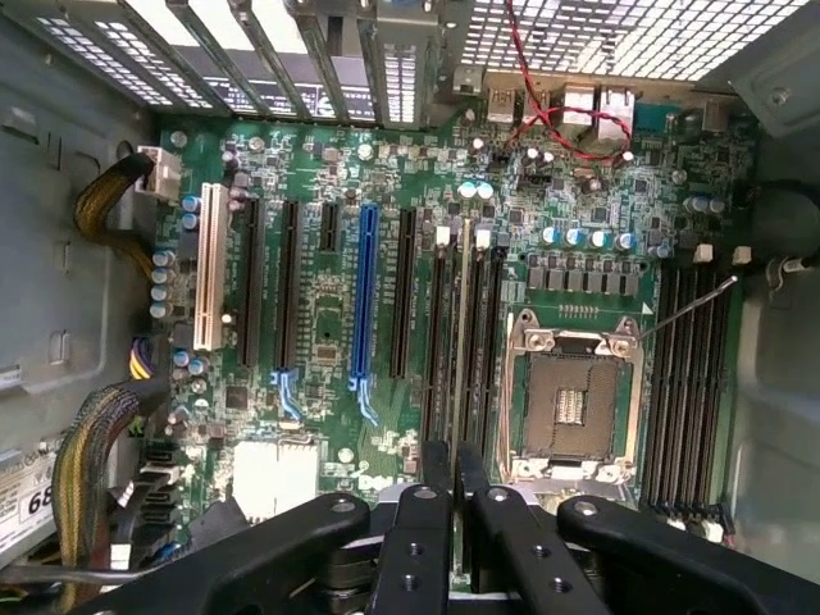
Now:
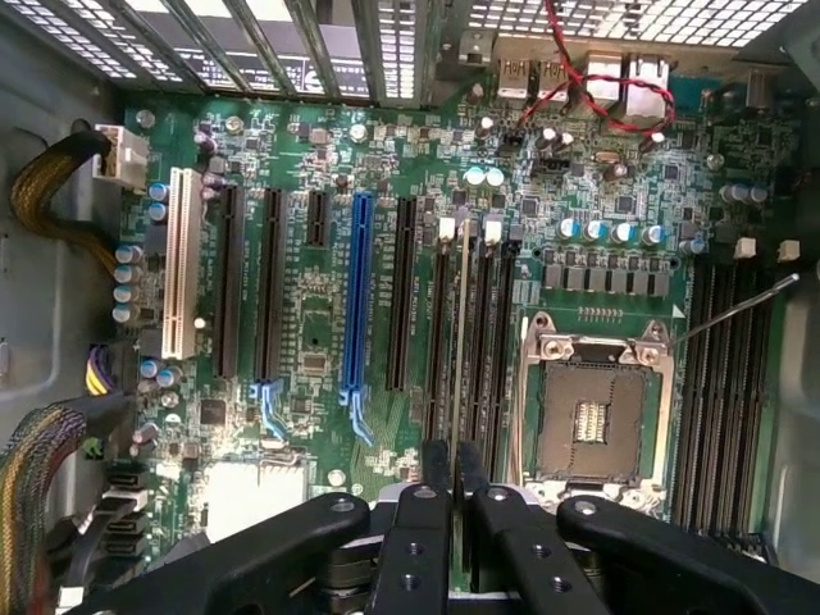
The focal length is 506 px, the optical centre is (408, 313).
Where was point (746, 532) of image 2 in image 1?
[707, 503]
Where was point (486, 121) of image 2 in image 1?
[477, 141]
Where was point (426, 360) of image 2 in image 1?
[424, 351]
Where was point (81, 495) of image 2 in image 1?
[121, 470]
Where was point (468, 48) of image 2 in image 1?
[461, 80]
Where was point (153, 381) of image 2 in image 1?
[185, 369]
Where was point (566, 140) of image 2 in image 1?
[548, 158]
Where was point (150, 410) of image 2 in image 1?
[181, 395]
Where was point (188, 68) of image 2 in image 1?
[216, 95]
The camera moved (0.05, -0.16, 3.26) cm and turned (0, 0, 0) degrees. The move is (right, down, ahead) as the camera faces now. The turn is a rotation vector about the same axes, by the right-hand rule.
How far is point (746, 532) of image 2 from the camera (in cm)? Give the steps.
Same point in image 1: (707, 503)
Lens distortion: small
Without the rotation = (707, 503) rotated by (0, 0, 0) degrees = (707, 503)
Parallax in x = 707 − 746 = -39 px
Pixels from centre = 707 − 408 = 299 px
Depth = (focal length × move right − pixels from centre × move ahead) / parallax = (506 × 0.05 − 299 × 3.26) / (-39) = (25.3 − 974.74) / (-39) = -949.44 / (-39) = 24.3 cm
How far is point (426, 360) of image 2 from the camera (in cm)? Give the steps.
Same point in image 1: (424, 351)
Lens distortion: small
Without the rotation = (424, 351) rotated by (0, 0, 0) degrees = (424, 351)
Parallax in y = 351 − 360 = -9 px, too small to triangulate
Depth ≈ 24.0 cm
